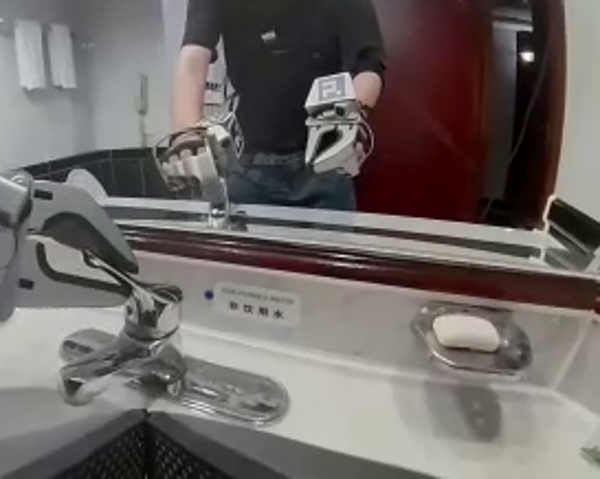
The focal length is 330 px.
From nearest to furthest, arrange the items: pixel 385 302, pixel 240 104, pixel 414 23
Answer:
pixel 385 302
pixel 240 104
pixel 414 23

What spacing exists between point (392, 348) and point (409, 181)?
4.356 ft

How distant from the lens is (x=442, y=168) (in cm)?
156.5

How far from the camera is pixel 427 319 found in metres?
0.328

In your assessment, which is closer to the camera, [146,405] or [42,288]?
[42,288]

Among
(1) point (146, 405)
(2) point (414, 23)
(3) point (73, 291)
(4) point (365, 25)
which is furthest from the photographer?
(2) point (414, 23)

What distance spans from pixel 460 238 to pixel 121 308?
0.714m

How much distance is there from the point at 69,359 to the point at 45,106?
5.377 feet

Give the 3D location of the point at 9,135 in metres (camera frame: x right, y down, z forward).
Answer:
(-1.294, -0.523, 1.100)

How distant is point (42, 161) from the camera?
4.378ft

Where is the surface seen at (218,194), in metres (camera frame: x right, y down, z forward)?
(-0.119, -0.069, 0.495)

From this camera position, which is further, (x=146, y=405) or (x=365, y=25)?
(x=365, y=25)

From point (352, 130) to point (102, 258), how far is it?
1.599 feet

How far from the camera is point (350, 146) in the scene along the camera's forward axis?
59.2cm

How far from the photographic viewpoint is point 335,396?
33.2 cm

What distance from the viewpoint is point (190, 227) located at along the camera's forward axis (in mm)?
363

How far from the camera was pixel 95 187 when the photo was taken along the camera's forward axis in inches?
59.00

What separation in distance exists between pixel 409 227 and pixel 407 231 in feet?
0.132

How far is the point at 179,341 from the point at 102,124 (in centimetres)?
187.7

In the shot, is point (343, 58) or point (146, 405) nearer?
point (146, 405)

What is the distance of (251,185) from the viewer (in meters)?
1.029

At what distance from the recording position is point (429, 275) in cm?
33.6

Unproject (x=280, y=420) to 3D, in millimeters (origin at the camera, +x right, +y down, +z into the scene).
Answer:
(-8, 165, 293)
